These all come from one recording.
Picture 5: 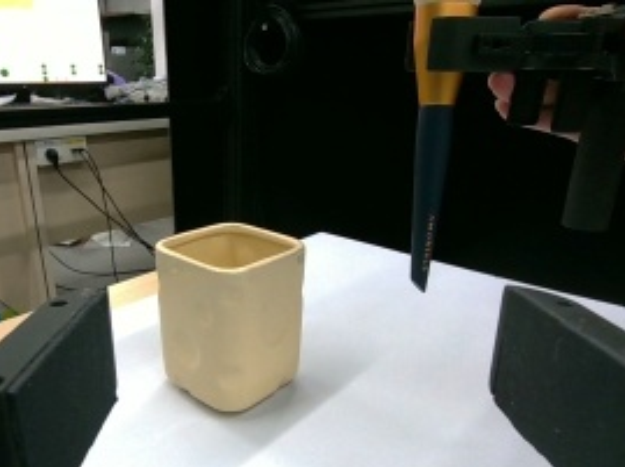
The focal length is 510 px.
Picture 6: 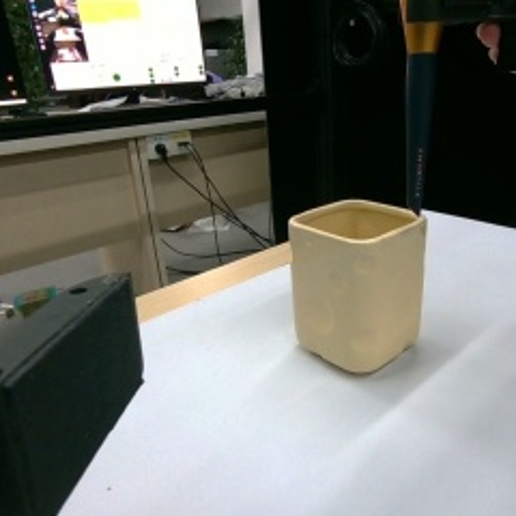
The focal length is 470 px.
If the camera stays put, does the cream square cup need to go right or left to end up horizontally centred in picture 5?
right

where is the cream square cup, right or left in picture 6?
right

